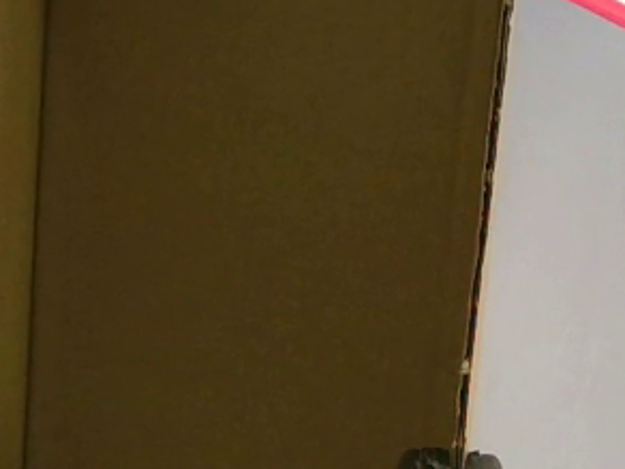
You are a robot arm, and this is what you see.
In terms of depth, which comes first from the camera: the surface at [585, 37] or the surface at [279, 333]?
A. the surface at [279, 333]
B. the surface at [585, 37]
A
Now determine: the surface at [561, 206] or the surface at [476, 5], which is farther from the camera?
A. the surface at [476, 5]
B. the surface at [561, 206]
B
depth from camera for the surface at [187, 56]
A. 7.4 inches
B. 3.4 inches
A
